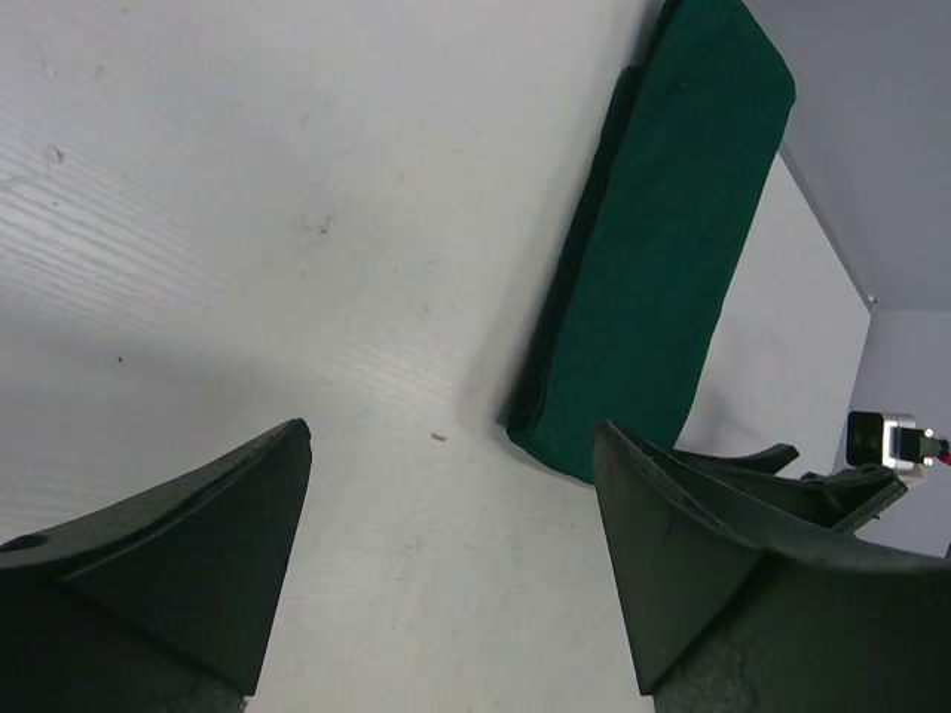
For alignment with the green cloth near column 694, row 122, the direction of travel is right.
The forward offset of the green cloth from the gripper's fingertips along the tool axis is 27.7 centimetres.
